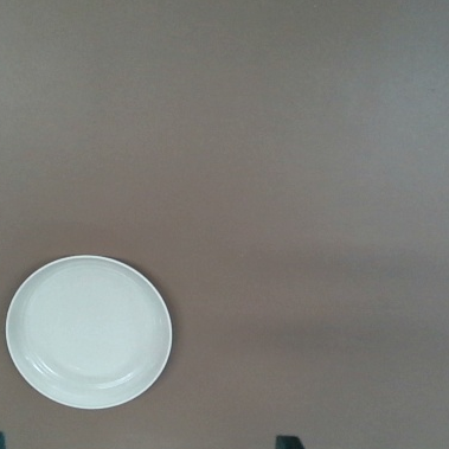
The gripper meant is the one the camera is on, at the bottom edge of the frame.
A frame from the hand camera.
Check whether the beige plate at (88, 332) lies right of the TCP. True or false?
false
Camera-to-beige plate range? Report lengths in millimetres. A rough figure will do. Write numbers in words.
five hundred seventy-one millimetres
